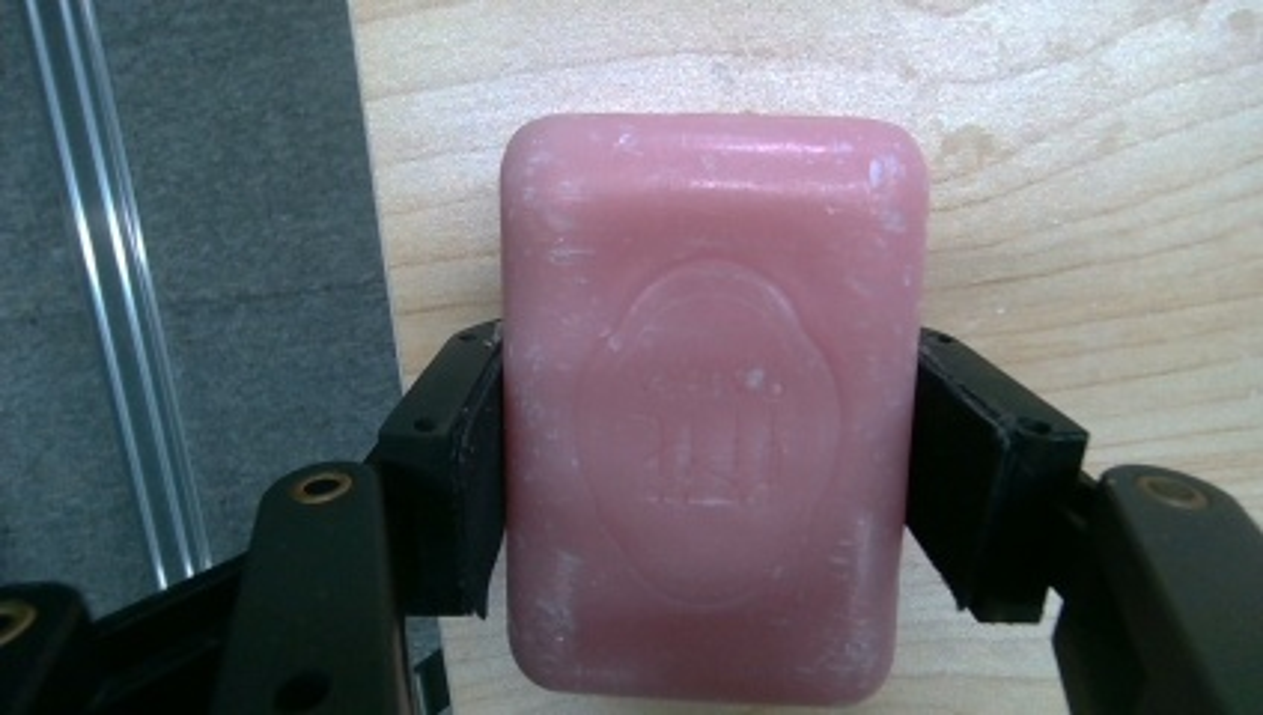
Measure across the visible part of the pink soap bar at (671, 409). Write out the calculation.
Actual size ~ 4.8 cm
Endpoints: (507, 409), (910, 409)
Size in pixels = 910 - 507 = 403 px
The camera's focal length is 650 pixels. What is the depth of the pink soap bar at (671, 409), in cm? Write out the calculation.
Depth = focal length * actual size / size in pixels = 650 * 4.8 / 403 = 7.7 cm
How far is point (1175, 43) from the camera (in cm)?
9.7
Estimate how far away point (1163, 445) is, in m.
0.105
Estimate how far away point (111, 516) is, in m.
0.873
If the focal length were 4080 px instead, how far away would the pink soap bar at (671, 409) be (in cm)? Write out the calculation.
Depth = focal length * actual size / size in pixels = 4080 * 4.8 / 403 = 48.6 cm
